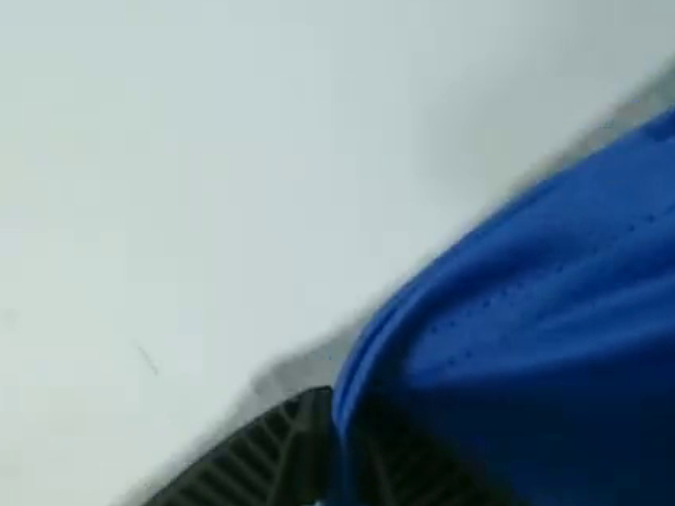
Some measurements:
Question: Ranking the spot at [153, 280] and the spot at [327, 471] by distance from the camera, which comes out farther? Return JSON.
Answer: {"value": "spot at [153, 280]"}

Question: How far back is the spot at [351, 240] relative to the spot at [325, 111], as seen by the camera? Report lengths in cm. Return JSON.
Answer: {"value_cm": 3.7}

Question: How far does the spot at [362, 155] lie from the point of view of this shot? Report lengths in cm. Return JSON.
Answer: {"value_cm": 24.5}

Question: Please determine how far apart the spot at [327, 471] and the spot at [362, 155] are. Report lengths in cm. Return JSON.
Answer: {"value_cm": 14.1}

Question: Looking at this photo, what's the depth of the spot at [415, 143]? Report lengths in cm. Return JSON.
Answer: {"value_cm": 24.7}

